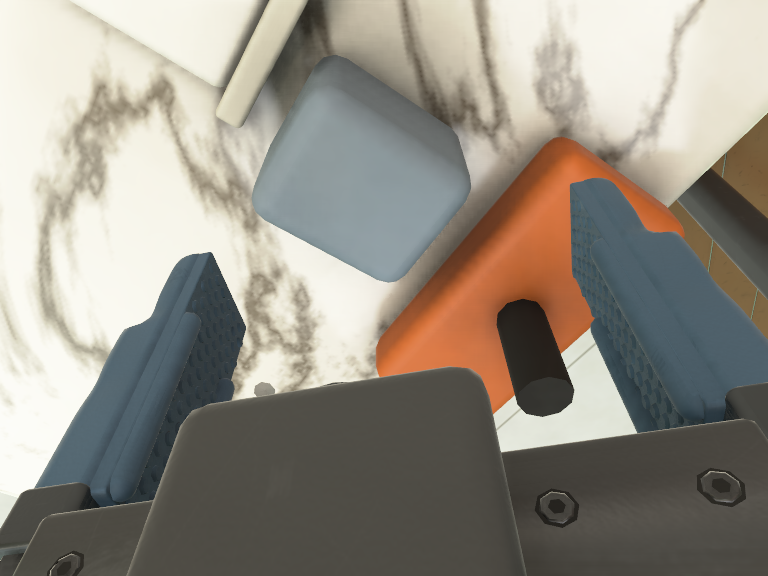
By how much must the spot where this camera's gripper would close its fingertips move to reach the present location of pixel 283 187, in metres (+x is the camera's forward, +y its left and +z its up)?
(0.018, 0.034, 0.023)

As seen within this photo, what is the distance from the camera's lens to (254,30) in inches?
7.47

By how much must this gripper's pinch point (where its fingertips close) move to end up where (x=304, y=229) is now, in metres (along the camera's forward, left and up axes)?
(0.027, 0.029, 0.011)

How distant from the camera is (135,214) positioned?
23.8 cm

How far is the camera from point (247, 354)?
0.28m

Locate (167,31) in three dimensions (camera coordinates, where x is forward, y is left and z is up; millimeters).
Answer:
(187, 71, 84)

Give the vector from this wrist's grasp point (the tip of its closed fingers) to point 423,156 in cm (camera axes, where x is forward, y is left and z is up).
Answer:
(1.6, -0.9, 3.2)

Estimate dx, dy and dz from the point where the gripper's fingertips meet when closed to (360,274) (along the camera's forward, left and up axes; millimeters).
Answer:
(98, 13, -1)

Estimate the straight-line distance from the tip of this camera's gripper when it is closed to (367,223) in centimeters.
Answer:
3.0

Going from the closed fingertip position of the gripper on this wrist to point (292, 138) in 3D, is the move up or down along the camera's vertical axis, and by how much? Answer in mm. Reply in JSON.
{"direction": "up", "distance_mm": 37}

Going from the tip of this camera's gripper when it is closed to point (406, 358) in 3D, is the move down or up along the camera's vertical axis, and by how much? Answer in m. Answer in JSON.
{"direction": "down", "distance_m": 0.038}

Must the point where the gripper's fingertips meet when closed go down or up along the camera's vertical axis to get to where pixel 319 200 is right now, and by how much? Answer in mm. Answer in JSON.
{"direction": "up", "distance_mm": 20}

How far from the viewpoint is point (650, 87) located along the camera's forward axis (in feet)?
0.69

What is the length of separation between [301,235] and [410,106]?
59mm

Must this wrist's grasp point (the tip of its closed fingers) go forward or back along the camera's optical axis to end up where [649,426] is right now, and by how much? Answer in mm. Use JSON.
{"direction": "back", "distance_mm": 49}

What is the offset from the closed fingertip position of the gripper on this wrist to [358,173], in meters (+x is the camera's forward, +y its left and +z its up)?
(0.016, 0.011, 0.027)

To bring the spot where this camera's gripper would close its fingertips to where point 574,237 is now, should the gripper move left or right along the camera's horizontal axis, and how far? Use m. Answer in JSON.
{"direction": "right", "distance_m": 0.046}

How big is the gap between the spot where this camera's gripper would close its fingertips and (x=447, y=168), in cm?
3.9

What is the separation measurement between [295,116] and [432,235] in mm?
57

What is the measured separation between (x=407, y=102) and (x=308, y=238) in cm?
5.9
